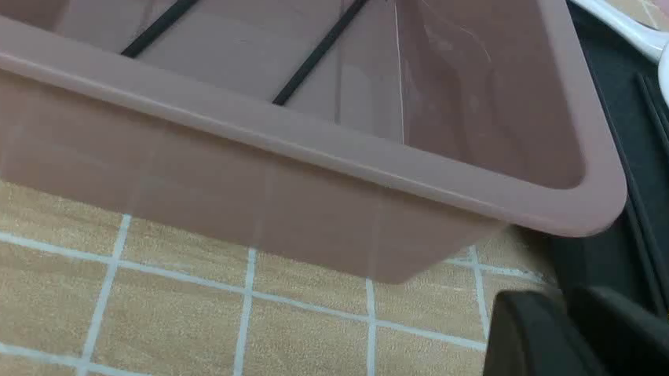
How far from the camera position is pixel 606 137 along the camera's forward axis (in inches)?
9.41

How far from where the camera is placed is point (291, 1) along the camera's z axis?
1.274ft

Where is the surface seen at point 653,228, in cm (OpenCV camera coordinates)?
(15.8, 2.0, 36.9)

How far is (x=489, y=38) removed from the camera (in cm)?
31.7

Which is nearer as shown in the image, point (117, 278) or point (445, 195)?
point (445, 195)

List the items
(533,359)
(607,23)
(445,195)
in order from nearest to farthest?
1. (533,359)
2. (445,195)
3. (607,23)

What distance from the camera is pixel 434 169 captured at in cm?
19.5

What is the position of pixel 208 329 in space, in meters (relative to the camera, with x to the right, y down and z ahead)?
(-0.043, 0.048, 0.238)

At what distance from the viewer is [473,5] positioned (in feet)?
1.126

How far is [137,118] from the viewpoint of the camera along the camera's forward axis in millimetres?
192

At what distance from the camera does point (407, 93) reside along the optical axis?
0.367 metres

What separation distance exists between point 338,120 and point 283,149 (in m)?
0.158

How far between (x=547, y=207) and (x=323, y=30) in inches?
8.31

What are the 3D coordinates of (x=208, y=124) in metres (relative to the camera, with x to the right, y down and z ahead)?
(-0.032, -0.016, 0.176)

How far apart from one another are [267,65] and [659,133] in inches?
9.39

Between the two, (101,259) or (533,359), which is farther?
(101,259)

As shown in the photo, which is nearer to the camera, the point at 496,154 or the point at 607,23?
the point at 496,154

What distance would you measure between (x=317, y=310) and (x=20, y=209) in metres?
0.111

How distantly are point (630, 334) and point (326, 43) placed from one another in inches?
11.41

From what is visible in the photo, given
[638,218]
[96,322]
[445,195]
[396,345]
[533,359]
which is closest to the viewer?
[533,359]

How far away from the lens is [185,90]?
0.578 feet

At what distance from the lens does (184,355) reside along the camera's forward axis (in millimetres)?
229

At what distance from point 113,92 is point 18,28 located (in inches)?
1.10
